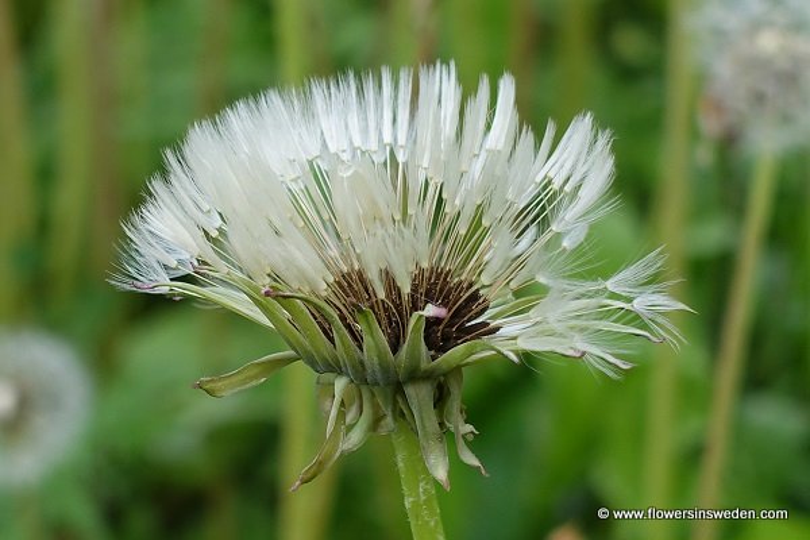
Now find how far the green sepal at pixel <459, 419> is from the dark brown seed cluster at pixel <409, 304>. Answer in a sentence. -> From the dark brown seed cluster at pixel <409, 304> to the green sepal at pixel <459, 419> it is 0.4 inches.
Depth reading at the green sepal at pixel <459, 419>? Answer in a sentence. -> The camera depth at the green sepal at pixel <459, 419> is 5.7 inches.
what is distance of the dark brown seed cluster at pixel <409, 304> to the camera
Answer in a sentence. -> The picture puts the dark brown seed cluster at pixel <409, 304> at a depth of 5.8 inches.
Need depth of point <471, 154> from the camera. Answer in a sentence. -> The camera's distance to point <471, 154> comes out to 6.0 inches.
